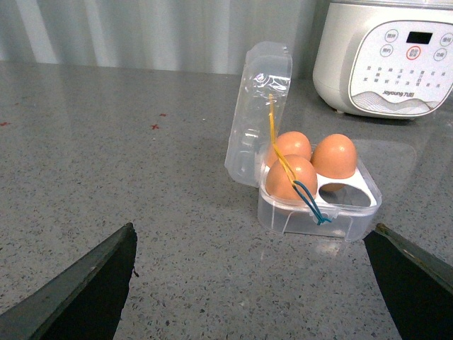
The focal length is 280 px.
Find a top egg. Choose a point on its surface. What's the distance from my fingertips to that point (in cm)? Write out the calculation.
Where the fingertips would meet: pixel (250, 233), depth ≈ 10.2 cm
Top egg: pixel (334, 159), depth ≈ 24.9 cm
Forward = object depth - fingertip depth = 24.9 - 10.2 = 14.7 cm
Right of the fingertips ≈ 8.7 cm
Down from the fingertips ≈ -3.5 cm
Total distance = sqrt(forward^2 + right^2 + down^2) = sqrt(14.7^2 + 8.7^2 + (-3.5)^2) = 17.4 cm
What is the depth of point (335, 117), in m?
0.476
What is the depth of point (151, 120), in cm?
42.2
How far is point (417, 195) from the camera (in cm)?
29.6
